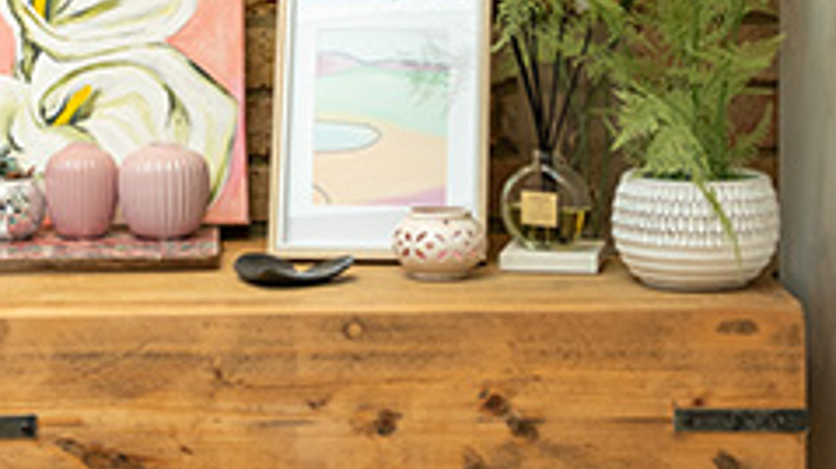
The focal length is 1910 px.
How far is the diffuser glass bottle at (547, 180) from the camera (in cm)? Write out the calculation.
Edges: (527, 36), (526, 251)
Physical span ≈ 25.2 cm
Span in pixels = √((527 - 526)² + (251 - 36)²) = 215 px
Distance from the camera = focal length × physical span / span in pixels = 1910 × 25.2 / 215 = 223.9 cm
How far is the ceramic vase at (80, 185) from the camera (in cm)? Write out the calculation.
Edges: (78, 141), (78, 240)
Physical span ≈ 12.1 cm
Span in pixels = 240 - 141 = 99 px
Distance from the camera = focal length × physical span / span in pixels = 1910 × 12.1 / 99 = 233.4 cm
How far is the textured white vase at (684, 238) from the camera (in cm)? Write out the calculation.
Edges: (610, 228), (779, 228)
Physical span ≈ 18.3 cm
Span in pixels = 779 - 610 = 169 px
Distance from the camera = focal length × physical span / span in pixels = 1910 × 18.3 / 169 = 206.8 cm
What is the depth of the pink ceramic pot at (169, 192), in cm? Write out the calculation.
Edges: (163, 144), (163, 241)
Physical span ≈ 11.8 cm
Span in pixels = 241 - 144 = 97 px
Distance from the camera = focal length × physical span / span in pixels = 1910 × 11.8 / 97 = 232.4 cm
